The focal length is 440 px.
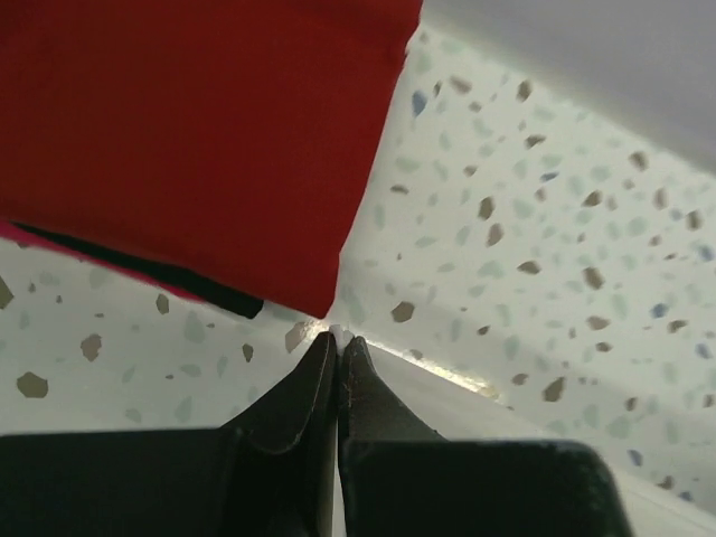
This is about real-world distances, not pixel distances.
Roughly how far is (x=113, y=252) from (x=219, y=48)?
0.135 m

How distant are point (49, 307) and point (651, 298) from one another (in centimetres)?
46.7

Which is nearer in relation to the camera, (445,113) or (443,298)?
(443,298)

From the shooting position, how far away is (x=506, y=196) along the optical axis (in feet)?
1.194

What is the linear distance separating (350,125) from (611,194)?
260 mm

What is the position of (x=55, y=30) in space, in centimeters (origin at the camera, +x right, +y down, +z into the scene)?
(-16.9, -13.2, 23.5)

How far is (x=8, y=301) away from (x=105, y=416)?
9.5 cm

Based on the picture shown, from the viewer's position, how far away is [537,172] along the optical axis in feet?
1.227

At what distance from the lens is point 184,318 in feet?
0.965

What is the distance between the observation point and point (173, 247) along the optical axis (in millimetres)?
228

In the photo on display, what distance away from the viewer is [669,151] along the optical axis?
411 millimetres

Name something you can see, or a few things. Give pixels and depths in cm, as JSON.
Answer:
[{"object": "folded red t-shirt", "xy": [190, 123], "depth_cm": 24.4}, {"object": "thin dark shirt", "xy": [168, 278], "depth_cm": 25.9}]

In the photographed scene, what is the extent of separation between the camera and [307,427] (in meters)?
0.074

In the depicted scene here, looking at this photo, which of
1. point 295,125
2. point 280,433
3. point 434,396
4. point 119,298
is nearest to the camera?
point 280,433

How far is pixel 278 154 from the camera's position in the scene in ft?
0.825

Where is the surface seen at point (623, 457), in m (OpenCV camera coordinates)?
(0.211, 0.151, 0.352)

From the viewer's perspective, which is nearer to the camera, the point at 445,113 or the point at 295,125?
the point at 295,125

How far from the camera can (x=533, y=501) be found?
31 mm
